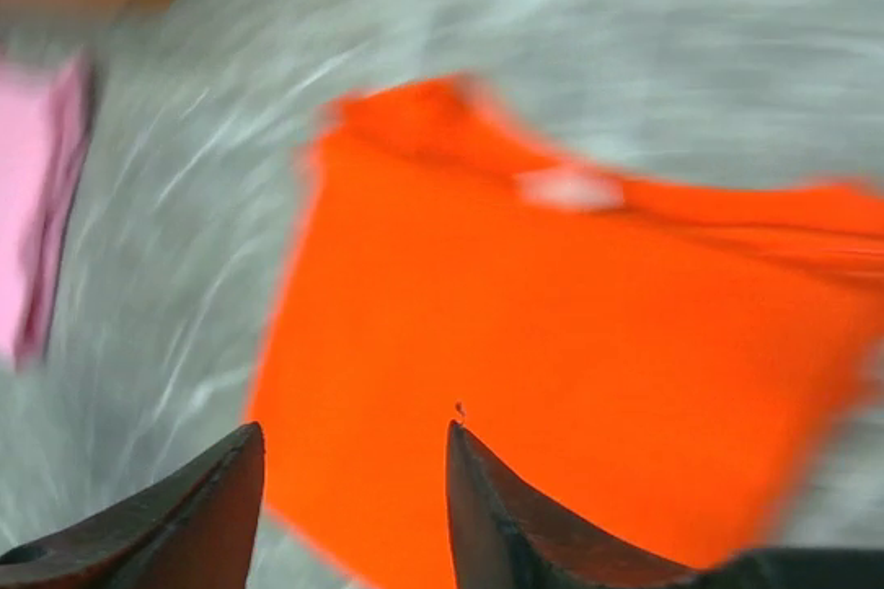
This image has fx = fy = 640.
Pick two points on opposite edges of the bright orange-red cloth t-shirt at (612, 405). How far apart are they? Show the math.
Actual span: about 23.4 cm
Opposite edges: (275, 316), (808, 458)
Span in pixels = sqrt((808 - 275)^2 + (458 - 316)^2) = 552 px
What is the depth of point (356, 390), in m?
0.305
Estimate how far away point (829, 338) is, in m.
0.207
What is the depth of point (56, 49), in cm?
47.7
